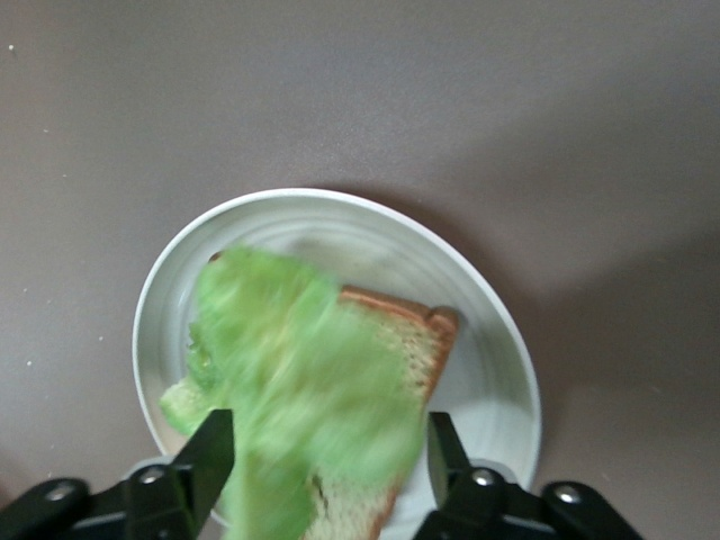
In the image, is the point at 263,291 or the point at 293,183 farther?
the point at 293,183

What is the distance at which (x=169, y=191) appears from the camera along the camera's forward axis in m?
0.227

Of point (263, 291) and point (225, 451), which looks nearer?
point (225, 451)

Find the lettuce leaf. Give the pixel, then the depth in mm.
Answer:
(299,377), 184 mm

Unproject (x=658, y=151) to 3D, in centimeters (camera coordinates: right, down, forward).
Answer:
(11.1, -4.5, 16.2)

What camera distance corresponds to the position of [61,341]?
0.915 ft

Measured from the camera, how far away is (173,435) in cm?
23.1

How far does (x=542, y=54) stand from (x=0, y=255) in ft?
1.077

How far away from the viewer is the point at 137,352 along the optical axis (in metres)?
0.224

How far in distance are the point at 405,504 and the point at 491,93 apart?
0.664 feet

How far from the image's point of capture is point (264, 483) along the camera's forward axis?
192 mm

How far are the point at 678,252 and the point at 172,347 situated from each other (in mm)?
238

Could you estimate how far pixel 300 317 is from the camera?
187 millimetres

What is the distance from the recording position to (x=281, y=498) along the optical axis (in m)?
0.197

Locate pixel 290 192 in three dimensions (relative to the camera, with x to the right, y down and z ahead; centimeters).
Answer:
(-3.0, -3.3, 18.2)

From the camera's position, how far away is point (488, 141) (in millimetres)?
178

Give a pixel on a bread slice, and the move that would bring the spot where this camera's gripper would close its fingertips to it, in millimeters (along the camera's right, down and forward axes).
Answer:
(411, 338), offset (31, -32, 19)

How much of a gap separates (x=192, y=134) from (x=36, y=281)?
154 millimetres

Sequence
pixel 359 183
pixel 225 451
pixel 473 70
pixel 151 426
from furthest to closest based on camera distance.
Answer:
pixel 151 426 → pixel 359 183 → pixel 473 70 → pixel 225 451
